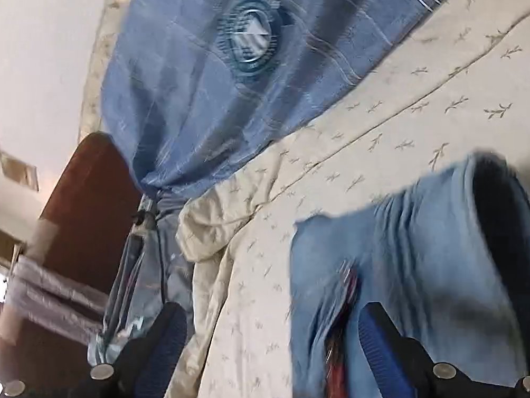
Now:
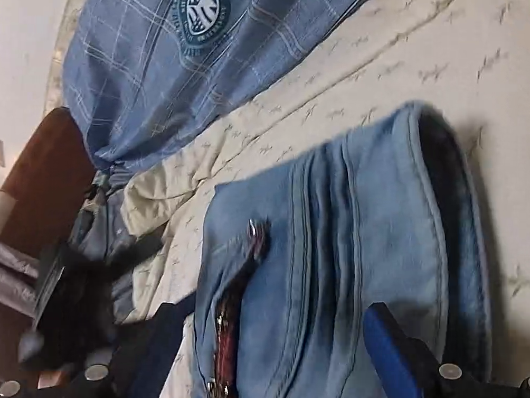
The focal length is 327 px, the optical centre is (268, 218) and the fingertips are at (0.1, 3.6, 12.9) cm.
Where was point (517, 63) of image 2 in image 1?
out of view
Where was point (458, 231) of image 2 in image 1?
out of view
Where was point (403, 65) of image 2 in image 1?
[467, 101]
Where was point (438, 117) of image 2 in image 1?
[501, 163]
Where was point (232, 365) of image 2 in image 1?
[345, 389]
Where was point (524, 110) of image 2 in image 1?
out of view
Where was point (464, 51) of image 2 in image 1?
[526, 90]
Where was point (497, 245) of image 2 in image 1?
out of view
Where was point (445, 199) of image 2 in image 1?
[517, 238]
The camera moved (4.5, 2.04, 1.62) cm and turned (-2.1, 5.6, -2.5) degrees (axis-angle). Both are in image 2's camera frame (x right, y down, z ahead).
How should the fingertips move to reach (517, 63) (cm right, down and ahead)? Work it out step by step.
In image 1: out of view, so can't triangulate
Depth: about 13.2 cm
Right of the camera: about 14.5 cm
Down from the camera: about -9.0 cm
From the fingertips = (right, down, depth) - fingertips = (14.5, -9.0, 13.2) - (0.1, 3.6, 12.9) = (14.4, -12.6, 0.3) cm
Would closing now pinch that exact spot? no
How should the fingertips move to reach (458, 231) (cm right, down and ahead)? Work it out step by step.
In image 1: out of view, so can't triangulate
Depth: about 12.4 cm
Right of the camera: about 8.2 cm
Down from the camera: about 0.6 cm
From the fingertips = (right, down, depth) - fingertips = (8.2, 0.6, 12.4) - (0.1, 3.6, 12.9) = (8.1, -3.0, -0.5) cm
Would closing now pinch that exact spot? no
